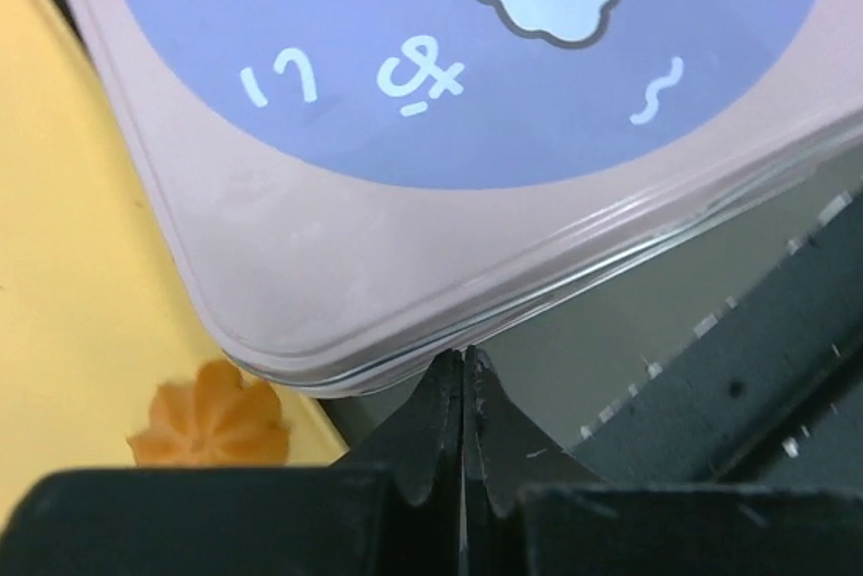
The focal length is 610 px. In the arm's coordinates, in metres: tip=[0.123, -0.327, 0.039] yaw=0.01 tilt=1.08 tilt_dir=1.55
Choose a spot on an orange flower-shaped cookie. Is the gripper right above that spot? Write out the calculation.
Orange flower-shaped cookie: at (217, 419)
Where the gripper would land: (459, 372)
Error right in the image ≈ -0.064 m
Error up in the image ≈ -0.013 m
Image right, in the arm's axes = (cos(yaw), sin(yaw)) = (cos(0.01), sin(0.01)) = (1.000, 0.010)
Image up, in the arm's axes = (-sin(yaw), cos(yaw)) = (-0.010, 1.000)
Move = error right * image right + error up * image up = -0.064 * (1.000, 0.010) + (-0.013) * (-0.010, 1.000) = (-0.064, -0.014) m
New position = tip + move = (0.123, -0.327) + (-0.064, -0.014) = (0.059, -0.341) m
Length of the move = sqrt((-0.064)^2 + (-0.014)^2) = 0.066 m
Lined up (within 0.02 m)? 0.066 >= 0.02, so no
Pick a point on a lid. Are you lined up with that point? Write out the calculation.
Lid: at (397, 120)
Where the gripper would land: (459, 372)
Error right in the image ≈ -0.015 m
Error up in the image ≈ 0.042 m
Image right, in the arm's axes = (cos(yaw), sin(yaw)) = (cos(0.01), sin(0.01)) = (1.000, 0.010)
Image up, in the arm's axes = (-sin(yaw), cos(yaw)) = (-0.010, 1.000)
Move = error right * image right + error up * image up = -0.015 * (1.000, 0.010) + 0.042 * (-0.010, 1.000) = (-0.015, 0.042) m
New position = tip + move = (0.123, -0.327) + (-0.015, 0.042) = (0.108, -0.285) m
Length of the move = sqrt((-0.015)^2 + 0.042^2) = 0.045 m
Lined up (within 0.02 m)? 0.045 >= 0.02, so no
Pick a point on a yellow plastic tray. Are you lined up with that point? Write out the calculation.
Yellow plastic tray: at (74, 320)
Where the gripper would land: (459, 372)
Error right in the image ≈ -0.110 m
Error up in the image ≈ 0.014 m
Image right, in the arm's axes = (cos(yaw), sin(yaw)) = (cos(0.01), sin(0.01)) = (1.000, 0.010)
Image up, in the arm's axes = (-sin(yaw), cos(yaw)) = (-0.010, 1.000)
Move = error right * image right + error up * image up = -0.110 * (1.000, 0.010) + 0.014 * (-0.010, 1.000) = (-0.110, 0.013) m
New position = tip + move = (0.123, -0.327) + (-0.110, 0.013) = (0.013, -0.314) m
Length of the move = sqrt((-0.110)^2 + 0.013^2) = 0.111 m
Lined up (within 0.02 m)? 0.111 >= 0.02, so no
